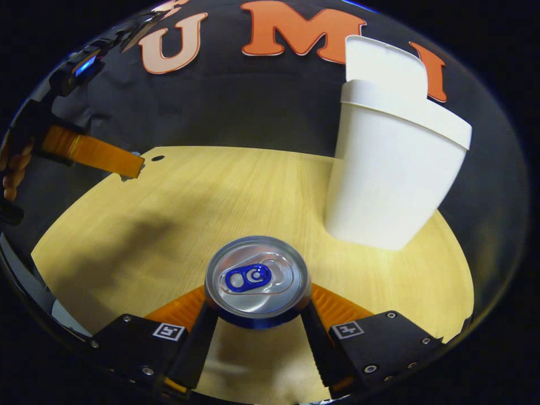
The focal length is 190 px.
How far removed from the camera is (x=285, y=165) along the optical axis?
514mm

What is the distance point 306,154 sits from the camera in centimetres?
58.5

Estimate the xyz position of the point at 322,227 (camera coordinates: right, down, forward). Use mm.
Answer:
(97, 51, 318)

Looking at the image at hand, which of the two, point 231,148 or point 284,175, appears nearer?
point 284,175

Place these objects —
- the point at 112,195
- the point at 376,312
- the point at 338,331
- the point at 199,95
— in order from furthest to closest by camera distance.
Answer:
the point at 199,95 → the point at 112,195 → the point at 376,312 → the point at 338,331

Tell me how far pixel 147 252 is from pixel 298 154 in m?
0.53

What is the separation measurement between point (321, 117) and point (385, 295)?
0.52 metres

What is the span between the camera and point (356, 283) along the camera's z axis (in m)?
0.22

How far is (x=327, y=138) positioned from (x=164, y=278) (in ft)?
1.90

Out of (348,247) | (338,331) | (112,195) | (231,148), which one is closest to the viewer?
(338,331)

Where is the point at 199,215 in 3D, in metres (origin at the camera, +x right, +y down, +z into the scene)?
(-0.135, 0.027, 0.325)

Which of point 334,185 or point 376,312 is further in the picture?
point 334,185

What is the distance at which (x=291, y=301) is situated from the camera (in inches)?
3.53

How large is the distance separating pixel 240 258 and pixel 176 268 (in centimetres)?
18.1

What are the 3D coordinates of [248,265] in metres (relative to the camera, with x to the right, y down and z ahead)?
(-0.012, 0.043, 0.100)

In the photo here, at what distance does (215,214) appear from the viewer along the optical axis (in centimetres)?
33.0

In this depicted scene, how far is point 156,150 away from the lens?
2.013 ft

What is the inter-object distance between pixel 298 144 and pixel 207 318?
575 millimetres

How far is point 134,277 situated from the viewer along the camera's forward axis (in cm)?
19.3

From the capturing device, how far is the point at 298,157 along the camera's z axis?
0.57 meters

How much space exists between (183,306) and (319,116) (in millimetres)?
560

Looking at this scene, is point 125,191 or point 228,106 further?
point 228,106

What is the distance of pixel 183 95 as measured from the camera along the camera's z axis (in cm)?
44.7
